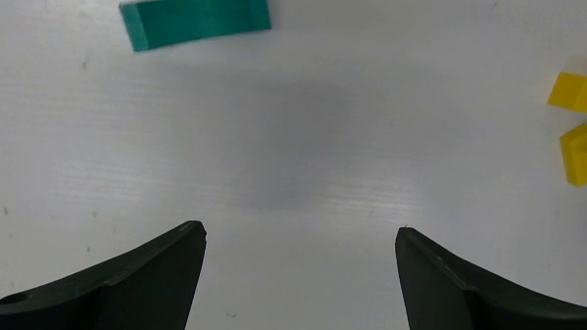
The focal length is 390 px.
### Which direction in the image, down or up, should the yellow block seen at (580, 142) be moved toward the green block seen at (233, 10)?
up

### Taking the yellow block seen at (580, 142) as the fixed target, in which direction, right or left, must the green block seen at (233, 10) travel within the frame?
right

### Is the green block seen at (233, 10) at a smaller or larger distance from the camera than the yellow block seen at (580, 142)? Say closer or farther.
closer

